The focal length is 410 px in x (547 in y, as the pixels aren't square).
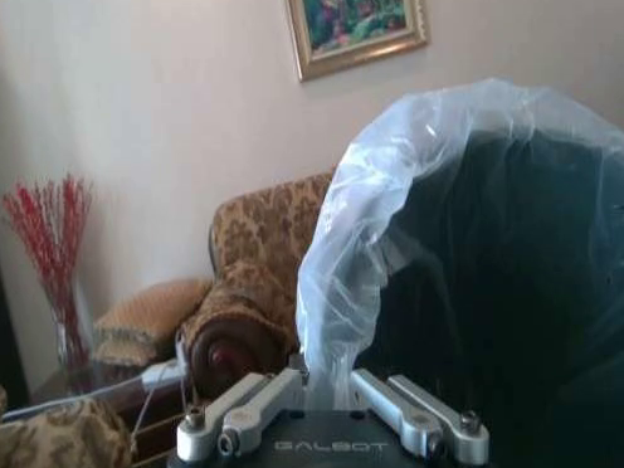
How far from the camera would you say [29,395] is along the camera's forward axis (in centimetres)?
221.4

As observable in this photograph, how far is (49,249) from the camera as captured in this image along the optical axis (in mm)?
2063

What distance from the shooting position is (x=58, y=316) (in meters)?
2.042

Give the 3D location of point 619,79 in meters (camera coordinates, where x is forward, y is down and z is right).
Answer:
(2.775, -0.767, 2.034)

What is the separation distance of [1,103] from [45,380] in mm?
1157

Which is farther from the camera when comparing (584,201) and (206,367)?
(206,367)

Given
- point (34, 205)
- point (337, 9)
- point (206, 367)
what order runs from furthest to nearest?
point (337, 9) → point (34, 205) → point (206, 367)

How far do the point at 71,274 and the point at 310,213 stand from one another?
1.279 m

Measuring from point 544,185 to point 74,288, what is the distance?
247.6 centimetres

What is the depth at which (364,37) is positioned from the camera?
249.1 centimetres

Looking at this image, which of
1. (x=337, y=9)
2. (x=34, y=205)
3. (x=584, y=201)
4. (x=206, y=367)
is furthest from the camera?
(x=337, y=9)

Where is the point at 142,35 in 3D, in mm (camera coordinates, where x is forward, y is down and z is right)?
(2271, -843, -961)

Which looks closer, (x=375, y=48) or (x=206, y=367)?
(x=206, y=367)

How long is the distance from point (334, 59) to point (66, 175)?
1.615 meters

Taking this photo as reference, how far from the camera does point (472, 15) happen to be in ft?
8.535

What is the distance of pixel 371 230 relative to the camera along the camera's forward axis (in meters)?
0.240

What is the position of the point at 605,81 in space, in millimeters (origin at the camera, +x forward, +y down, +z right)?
(2761, -758, 1935)

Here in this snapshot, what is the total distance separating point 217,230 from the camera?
209.4 centimetres

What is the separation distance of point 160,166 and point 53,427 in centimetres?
152.3

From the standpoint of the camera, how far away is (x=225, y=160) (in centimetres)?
237.2

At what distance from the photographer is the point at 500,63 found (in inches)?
104.08

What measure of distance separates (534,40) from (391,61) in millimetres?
958

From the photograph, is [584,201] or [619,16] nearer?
[584,201]
